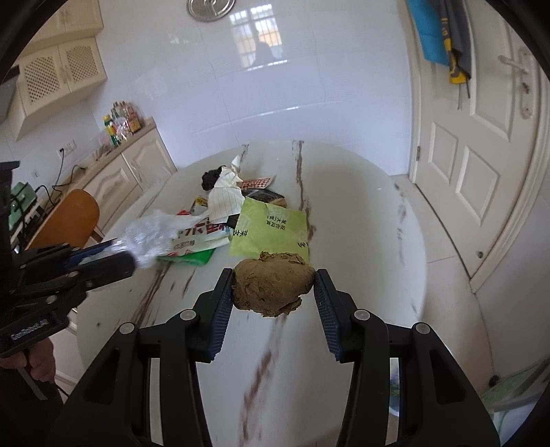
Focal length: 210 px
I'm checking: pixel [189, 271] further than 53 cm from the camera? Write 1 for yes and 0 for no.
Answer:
0
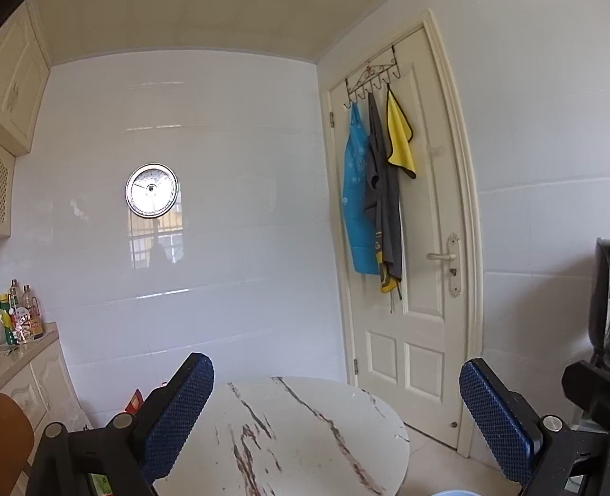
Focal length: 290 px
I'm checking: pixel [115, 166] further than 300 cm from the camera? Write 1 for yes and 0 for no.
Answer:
0
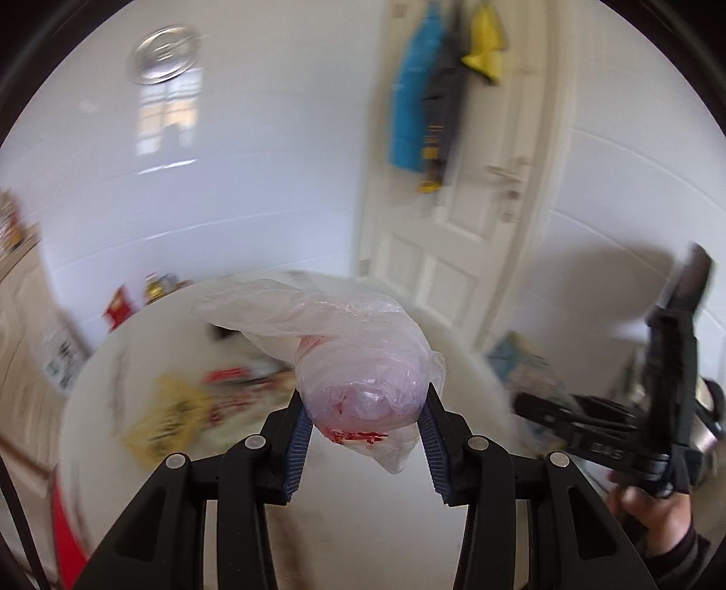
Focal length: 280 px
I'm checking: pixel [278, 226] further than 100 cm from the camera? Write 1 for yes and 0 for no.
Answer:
1
